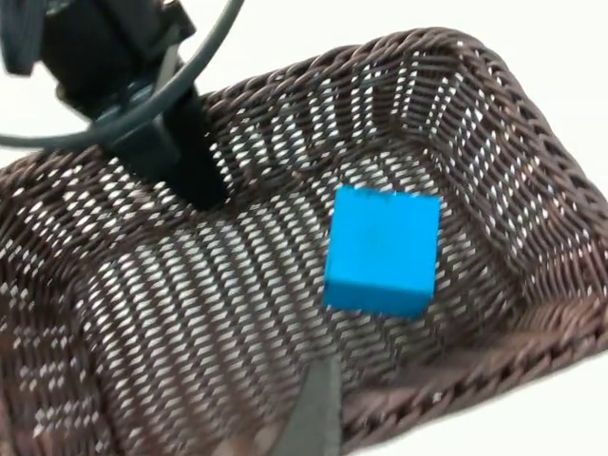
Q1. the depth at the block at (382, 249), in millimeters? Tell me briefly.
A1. Roughly 293 millimeters.

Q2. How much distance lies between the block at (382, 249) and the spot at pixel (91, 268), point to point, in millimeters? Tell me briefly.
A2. Just about 184 millimeters.

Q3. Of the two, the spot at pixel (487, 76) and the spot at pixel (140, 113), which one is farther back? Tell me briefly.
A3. The spot at pixel (487, 76), I'd say.

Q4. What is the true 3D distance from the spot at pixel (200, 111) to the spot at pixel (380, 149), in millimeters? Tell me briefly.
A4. roughly 135 millimeters

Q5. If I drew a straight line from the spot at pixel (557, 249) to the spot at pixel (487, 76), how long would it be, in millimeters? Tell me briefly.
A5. 98 millimeters or so.

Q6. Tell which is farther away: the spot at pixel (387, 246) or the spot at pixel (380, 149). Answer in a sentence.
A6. I'd go with the spot at pixel (380, 149).

